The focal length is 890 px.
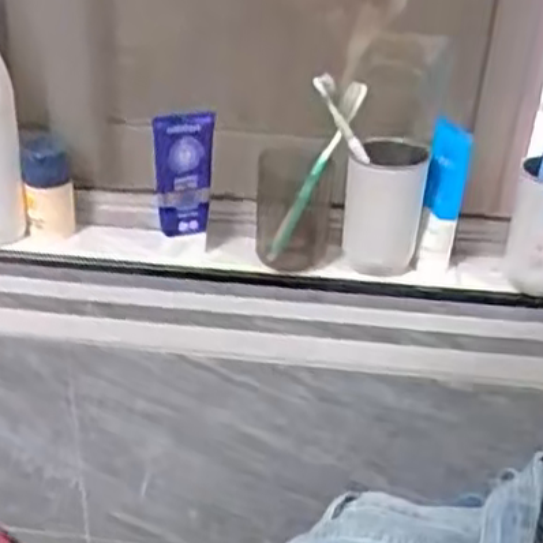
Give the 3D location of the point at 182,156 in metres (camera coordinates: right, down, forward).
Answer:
(-0.092, -0.117, 0.914)

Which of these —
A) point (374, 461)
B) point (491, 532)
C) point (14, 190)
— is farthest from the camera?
point (374, 461)

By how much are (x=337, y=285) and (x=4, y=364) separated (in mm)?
394

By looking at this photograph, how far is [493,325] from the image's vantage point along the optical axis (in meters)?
0.929

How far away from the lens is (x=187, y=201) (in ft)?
3.120

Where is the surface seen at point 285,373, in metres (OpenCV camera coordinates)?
(0.016, 0.113, 0.981)

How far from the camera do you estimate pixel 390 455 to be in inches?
40.31

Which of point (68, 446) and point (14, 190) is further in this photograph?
point (68, 446)

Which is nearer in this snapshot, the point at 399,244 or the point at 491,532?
the point at 491,532

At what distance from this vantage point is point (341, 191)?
0.995 m

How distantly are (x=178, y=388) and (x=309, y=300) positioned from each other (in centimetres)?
18.8

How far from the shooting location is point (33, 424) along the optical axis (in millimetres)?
1049

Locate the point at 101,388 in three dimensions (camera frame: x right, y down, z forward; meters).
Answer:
(-0.194, 0.133, 0.998)

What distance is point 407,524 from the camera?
31.12 inches

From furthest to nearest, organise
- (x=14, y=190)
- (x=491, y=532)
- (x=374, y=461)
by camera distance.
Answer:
(x=374, y=461), (x=14, y=190), (x=491, y=532)

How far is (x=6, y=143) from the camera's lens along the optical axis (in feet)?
2.979

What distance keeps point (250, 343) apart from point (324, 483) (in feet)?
0.709

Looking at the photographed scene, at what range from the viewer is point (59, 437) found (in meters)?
1.055

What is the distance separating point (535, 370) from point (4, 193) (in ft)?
1.946

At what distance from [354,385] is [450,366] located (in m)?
0.108

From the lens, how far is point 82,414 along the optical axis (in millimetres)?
1029

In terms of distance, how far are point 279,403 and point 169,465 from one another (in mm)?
169

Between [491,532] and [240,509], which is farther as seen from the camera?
[240,509]
